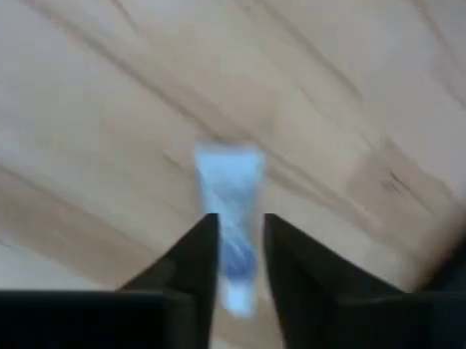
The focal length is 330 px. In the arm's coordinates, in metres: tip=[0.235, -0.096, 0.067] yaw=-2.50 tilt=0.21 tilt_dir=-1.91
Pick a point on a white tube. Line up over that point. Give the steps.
White tube: pixel (231, 203)
Going straight down, the gripper lands at: (205, 170)
Offset right in the picture ≈ 0.015 m
Offset up in the picture ≈ -0.021 m
Picture right, in the arm's axes = (cos(yaw), sin(yaw)) = (cos(-2.50), sin(-2.50)) = (-0.801, -0.598)
Picture up, in the arm's axes = (-sin(yaw), cos(yaw)) = (0.598, -0.801)
Move = offset right * picture right + offset up * picture up = 0.015 * (-0.801, -0.598) + (-0.021) * (0.598, -0.801) = (-0.025, 0.008) m
Target = tip + move = (0.235, -0.096) + (-0.025, 0.008) = (0.210, -0.088) m
Length of the move = sqrt((-0.025)^2 + 0.008^2) = 0.026 m
Lined up already (within 0.02 m)? 0.026 >= 0.02, so no
